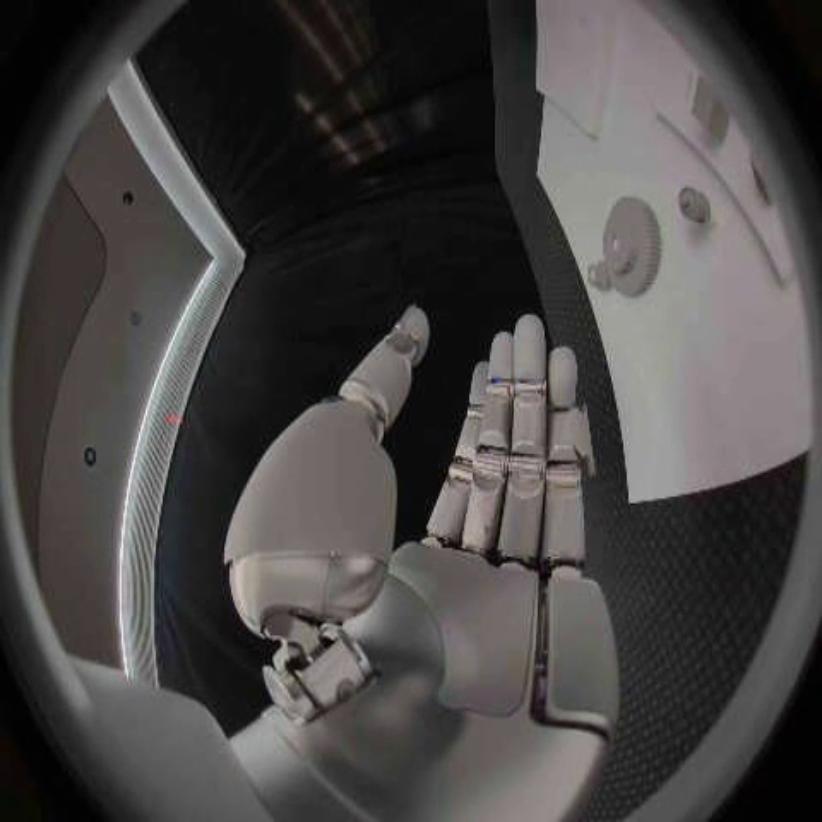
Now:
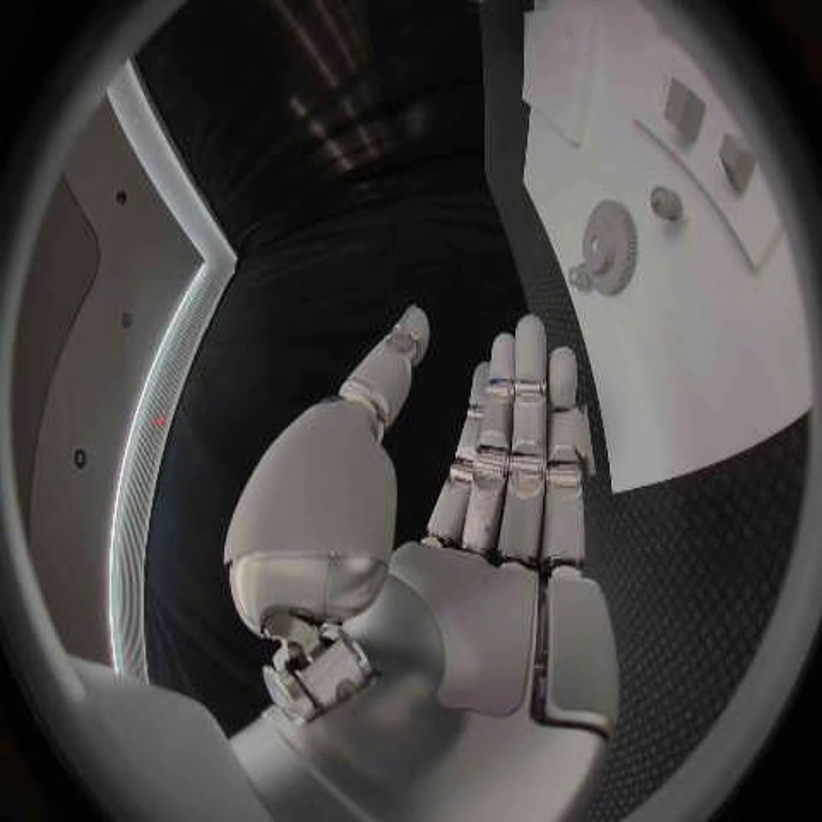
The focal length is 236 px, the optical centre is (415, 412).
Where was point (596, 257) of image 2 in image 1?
[618, 256]
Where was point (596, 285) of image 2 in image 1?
[617, 284]
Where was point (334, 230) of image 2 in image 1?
[343, 225]
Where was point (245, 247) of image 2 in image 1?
[253, 244]
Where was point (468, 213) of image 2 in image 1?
[478, 207]
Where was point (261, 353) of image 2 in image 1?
[270, 350]
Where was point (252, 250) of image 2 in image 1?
[260, 247]
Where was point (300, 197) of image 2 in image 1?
[308, 193]
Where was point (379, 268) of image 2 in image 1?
[388, 263]
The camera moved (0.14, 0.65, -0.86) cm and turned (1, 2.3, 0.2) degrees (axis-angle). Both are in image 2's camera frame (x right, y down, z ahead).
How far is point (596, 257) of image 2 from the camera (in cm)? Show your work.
Match in image 1: (618, 256)
Lens distortion: too large to triangulate
Depth: about 13.0 cm
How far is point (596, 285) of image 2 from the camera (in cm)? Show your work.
Match in image 1: (617, 284)
Lens distortion: too large to triangulate
Depth: about 14.4 cm
